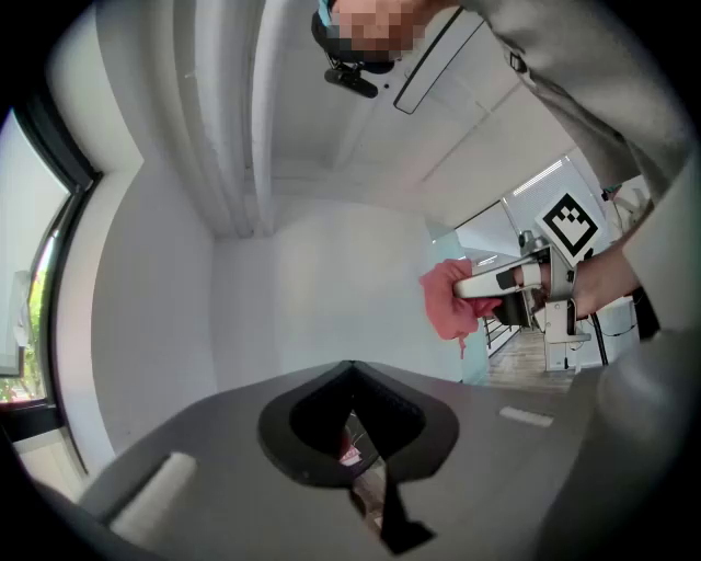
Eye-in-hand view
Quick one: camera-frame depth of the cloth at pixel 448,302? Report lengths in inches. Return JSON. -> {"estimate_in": 7.0}
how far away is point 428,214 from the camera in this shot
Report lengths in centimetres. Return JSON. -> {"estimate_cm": 211.0}
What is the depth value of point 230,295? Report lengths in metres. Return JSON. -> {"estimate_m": 1.185}
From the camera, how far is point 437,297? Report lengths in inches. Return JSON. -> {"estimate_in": 7.5}
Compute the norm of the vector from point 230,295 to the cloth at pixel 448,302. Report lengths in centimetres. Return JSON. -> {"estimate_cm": 149.4}
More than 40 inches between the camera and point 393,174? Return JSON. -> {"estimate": true}
